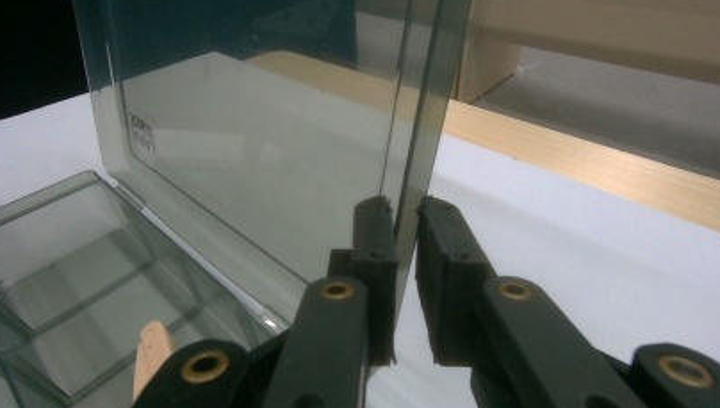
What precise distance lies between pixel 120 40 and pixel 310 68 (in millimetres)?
137

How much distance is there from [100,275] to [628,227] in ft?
0.98

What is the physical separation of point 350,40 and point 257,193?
0.10m

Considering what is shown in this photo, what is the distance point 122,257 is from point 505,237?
0.22 m

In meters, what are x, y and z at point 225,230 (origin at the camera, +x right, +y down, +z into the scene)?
(-0.073, 0.014, 0.211)

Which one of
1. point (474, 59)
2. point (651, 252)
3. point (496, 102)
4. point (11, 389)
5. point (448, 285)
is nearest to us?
point (448, 285)

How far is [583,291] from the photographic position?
190mm

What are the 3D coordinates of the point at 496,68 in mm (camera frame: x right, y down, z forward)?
(643, -639, 1809)

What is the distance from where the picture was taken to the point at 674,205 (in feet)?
0.86

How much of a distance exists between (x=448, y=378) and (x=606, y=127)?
1738 mm

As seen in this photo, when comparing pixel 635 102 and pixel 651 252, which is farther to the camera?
pixel 635 102

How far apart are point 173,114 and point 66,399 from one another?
0.13 metres

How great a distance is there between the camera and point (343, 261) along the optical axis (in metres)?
0.09

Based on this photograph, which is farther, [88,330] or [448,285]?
[88,330]

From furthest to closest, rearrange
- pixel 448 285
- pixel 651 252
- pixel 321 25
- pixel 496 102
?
pixel 496 102
pixel 651 252
pixel 321 25
pixel 448 285

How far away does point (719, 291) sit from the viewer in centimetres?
18.6

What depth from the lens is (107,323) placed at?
0.19m

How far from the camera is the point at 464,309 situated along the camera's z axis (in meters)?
0.07

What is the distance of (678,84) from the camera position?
1819 millimetres

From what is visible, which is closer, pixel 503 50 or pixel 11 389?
pixel 11 389

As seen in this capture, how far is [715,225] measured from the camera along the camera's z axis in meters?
0.25

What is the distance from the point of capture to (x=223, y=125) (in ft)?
0.60

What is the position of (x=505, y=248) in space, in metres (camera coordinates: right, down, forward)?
(0.081, 0.025, 0.214)
